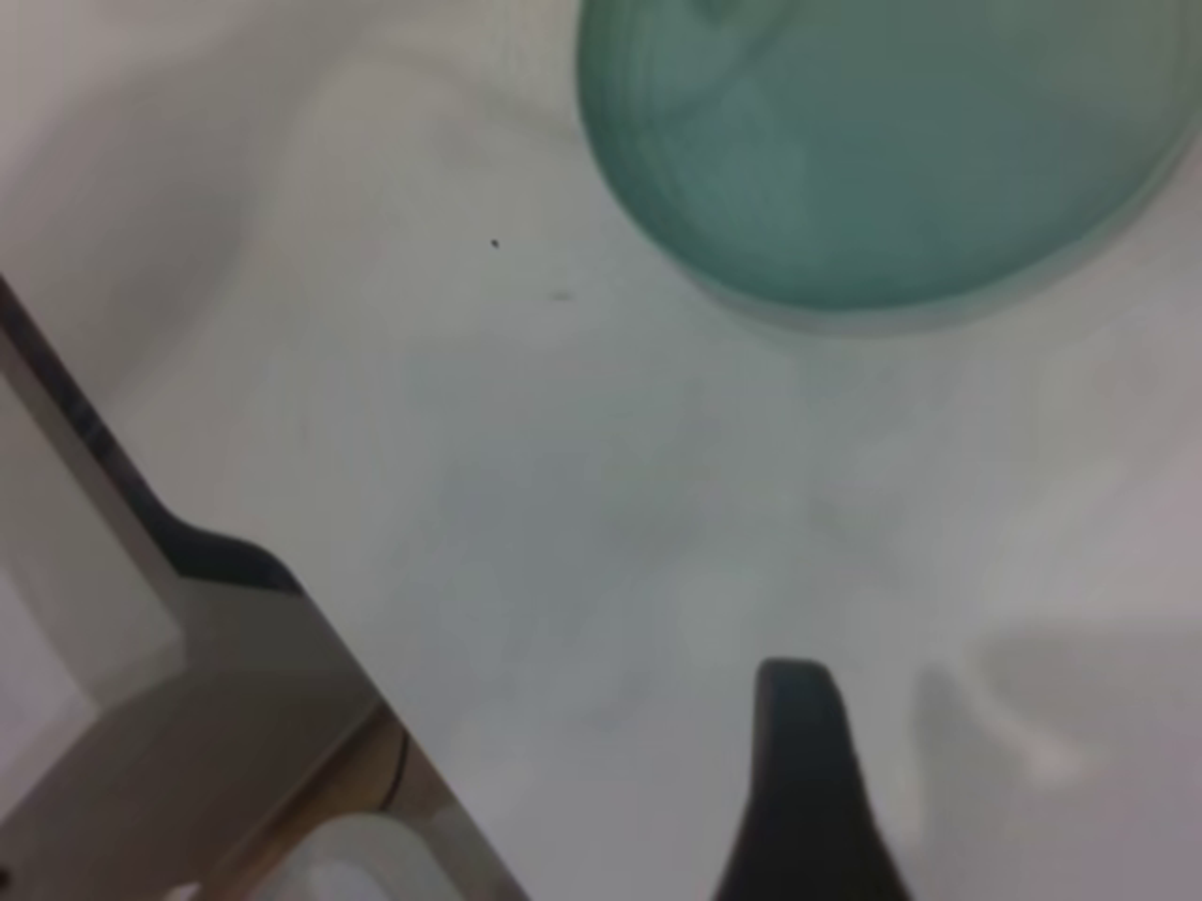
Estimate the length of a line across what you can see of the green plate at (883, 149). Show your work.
Physical size ≈ 17.1 cm
Opposite edges: (596, 161), (1174, 161)
Size in pixels = 1174 − 596 = 578 px
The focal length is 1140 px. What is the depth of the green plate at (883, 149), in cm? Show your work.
Distance = focal length × physical size / size in pixels = 1140 × 17.1 / 578 = 33.7 cm
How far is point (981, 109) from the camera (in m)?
0.350
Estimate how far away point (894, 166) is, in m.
0.356
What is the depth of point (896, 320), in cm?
34.9
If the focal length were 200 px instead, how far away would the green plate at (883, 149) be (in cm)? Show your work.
Distance = focal length × physical size / size in pixels = 200 × 17.1 / 578 = 5.9 cm
